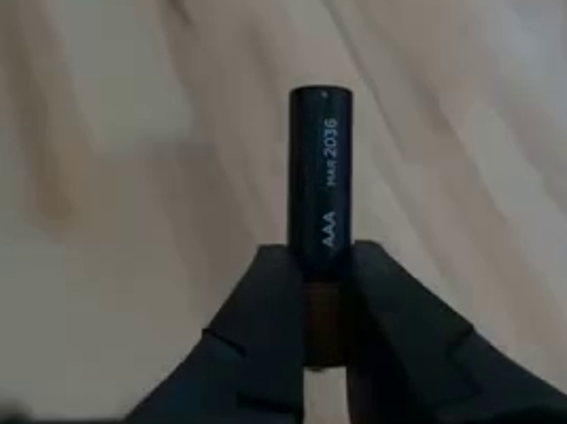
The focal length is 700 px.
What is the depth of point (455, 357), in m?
0.069
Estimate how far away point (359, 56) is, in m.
0.288
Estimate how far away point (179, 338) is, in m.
0.218
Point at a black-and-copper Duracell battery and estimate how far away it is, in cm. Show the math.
Location: (323, 104)
Opposite edges: (319, 87), (319, 367)
Size in pixels = 367 - 87 = 280 px
Actual size ≈ 4.1 cm
Depth = focal length · actual size / size in pixels = 700 · 4.1 / 280 = 10.2 cm
